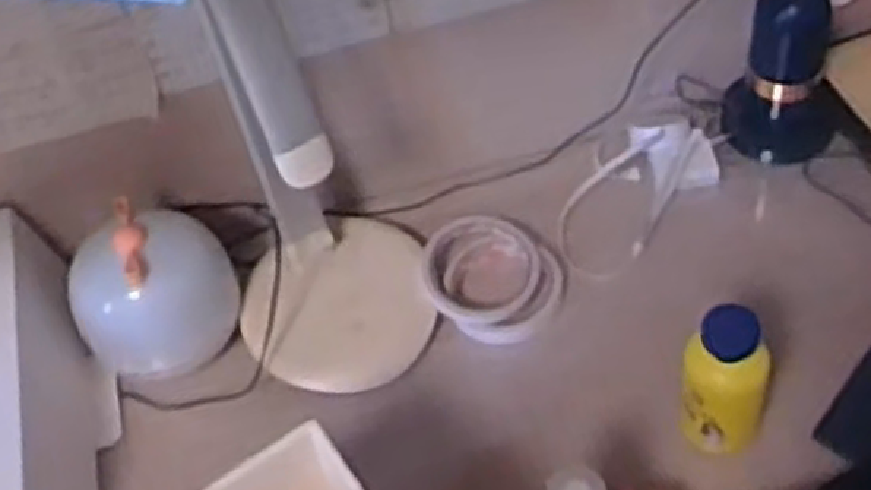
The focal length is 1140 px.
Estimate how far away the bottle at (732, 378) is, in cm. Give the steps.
Edge pixels: (726, 303), (726, 454)
Real span ≈ 10.2 cm
Apparent span = 454 - 303 = 151 px
Distance from the camera = focal length * real span / apparent span = 1140 * 10.2 / 151 = 77.0 cm
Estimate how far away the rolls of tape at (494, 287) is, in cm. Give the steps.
Edge pixels: (423, 279), (566, 279)
Real span ≈ 11.2 cm
Apparent span = 566 - 423 = 143 px
Distance from the camera = focal length * real span / apparent span = 1140 * 11.2 / 143 = 89.3 cm
